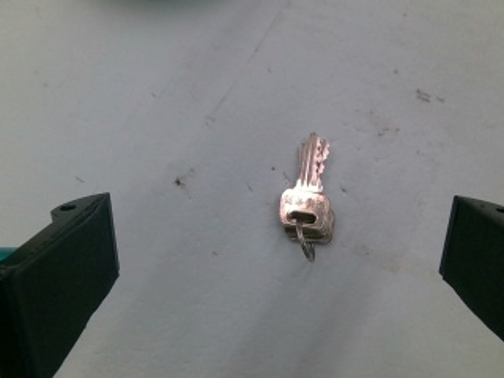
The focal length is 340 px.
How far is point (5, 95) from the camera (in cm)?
21.1
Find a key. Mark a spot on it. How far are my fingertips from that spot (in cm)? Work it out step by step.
Where the fingertips would meet: pixel (273, 211), depth: about 11.4 cm
Key: pixel (306, 210), depth: about 16.9 cm
Ahead = object depth - fingertip depth = 16.9 - 11.4 = 5.5 cm
Right of the fingertips: about 2.1 cm
Down from the fingertips: about 0.3 cm
Total distance = sqrt(ahead^2 + right^2 + down^2) = sqrt(5.5^2 + 2.1^2 + 0.3^2) = 5.9 cm
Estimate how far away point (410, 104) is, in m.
0.191
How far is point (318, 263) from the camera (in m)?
0.170
